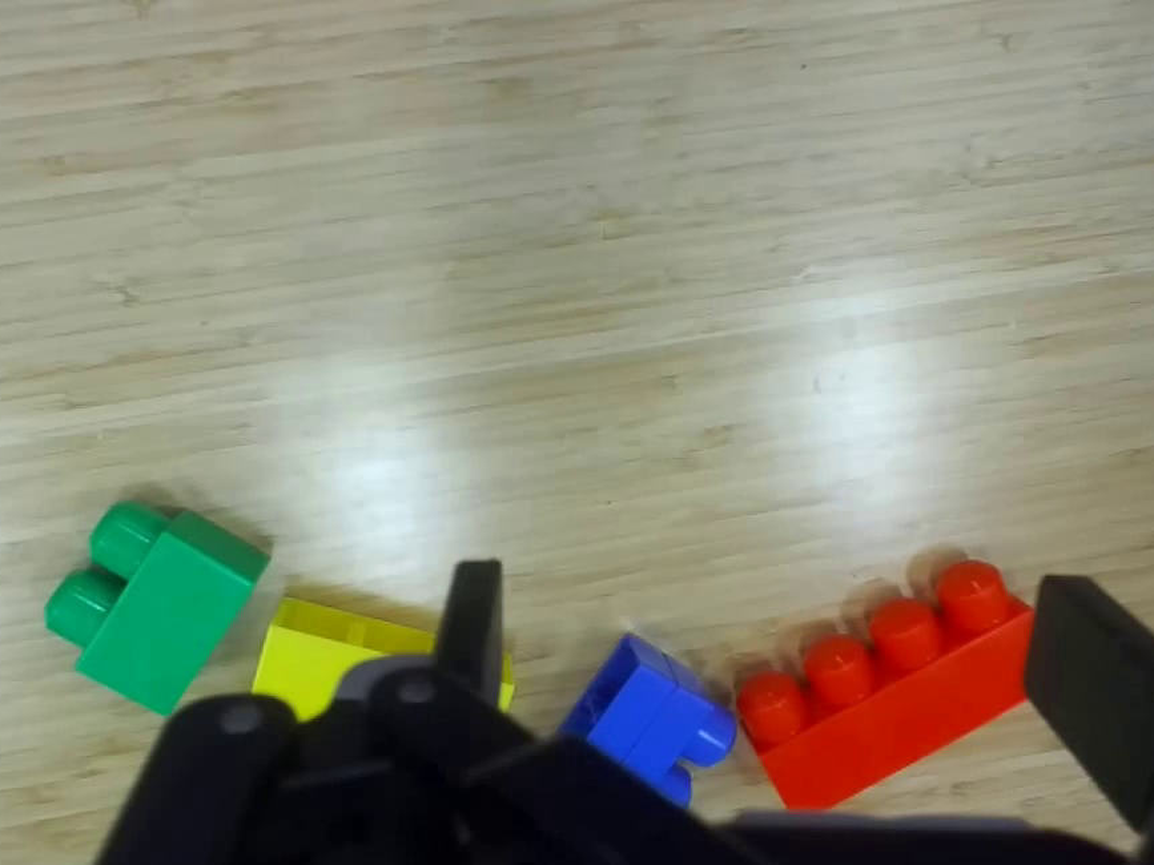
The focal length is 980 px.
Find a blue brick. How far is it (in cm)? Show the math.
Location: (642, 713)
Edge pixels: (592, 679), (720, 762)
Span in the image = sqrt((720 - 592)**2 + (762 - 679)**2) = 153 px
Real span ~ 6.3 cm
Depth = focal length * real span / span in the image = 980 * 6.3 / 153 = 40.4 cm
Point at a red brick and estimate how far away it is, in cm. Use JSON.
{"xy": [903, 713], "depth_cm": 40.4}
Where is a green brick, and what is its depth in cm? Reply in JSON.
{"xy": [179, 606], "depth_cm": 35.2}
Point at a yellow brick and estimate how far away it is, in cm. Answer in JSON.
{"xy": [320, 658], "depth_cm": 36.5}
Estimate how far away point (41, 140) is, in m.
0.337
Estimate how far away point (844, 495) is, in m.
0.412
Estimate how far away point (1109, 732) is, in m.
0.136
